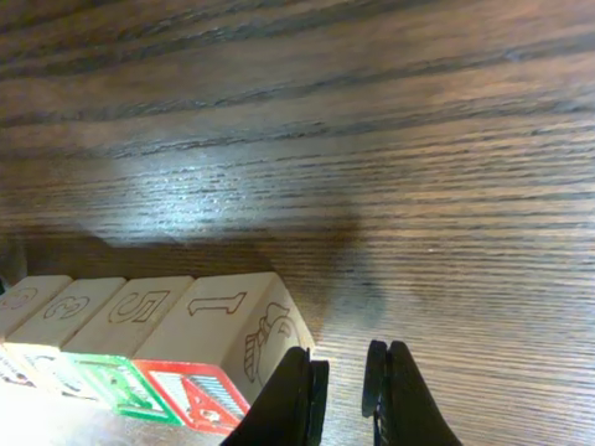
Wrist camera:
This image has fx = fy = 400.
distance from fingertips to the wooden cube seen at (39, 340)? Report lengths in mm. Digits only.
80

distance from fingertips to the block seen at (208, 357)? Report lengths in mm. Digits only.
26

